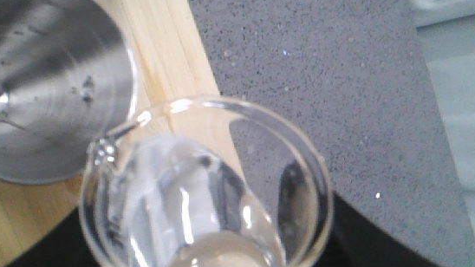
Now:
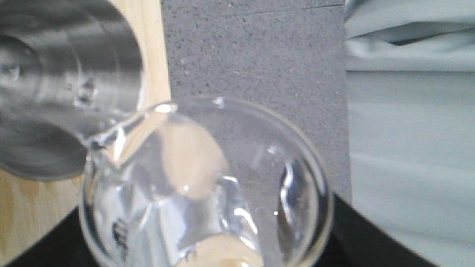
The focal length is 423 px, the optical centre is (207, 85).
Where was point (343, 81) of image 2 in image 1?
[415, 39]
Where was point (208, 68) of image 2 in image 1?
[255, 55]
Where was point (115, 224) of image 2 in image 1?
moved
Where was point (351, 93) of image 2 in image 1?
[428, 50]
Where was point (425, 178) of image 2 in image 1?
out of view
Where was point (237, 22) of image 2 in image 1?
[277, 1]
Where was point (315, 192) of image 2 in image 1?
on the gripper
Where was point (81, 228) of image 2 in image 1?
on the gripper
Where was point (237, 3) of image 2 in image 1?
out of view
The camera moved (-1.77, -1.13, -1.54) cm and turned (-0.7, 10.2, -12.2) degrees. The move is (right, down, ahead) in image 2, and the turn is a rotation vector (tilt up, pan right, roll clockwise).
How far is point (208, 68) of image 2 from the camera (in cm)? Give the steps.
In image 1: (255, 55)
Lens distortion: small
Corrected for the turn = (255, 55) rotated by (0.7, -10.2, 12.2) degrees = (186, 53)
Disparity in x = 186 - 208 = -22 px
Pixels from centre = 186 - 207 = -21 px
Depth = (focal length · move right - pixels from centre · move ahead) / disparity = (423 · (-1.77) - (-21) · (-1.54)) / (-22) = (-748.71 - 32.34) / (-22) = -781.05 / (-22) = 35.5 cm
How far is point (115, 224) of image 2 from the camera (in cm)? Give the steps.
In image 1: it moved, so can't triangulate
Estimated depth ≈ 9.8 cm
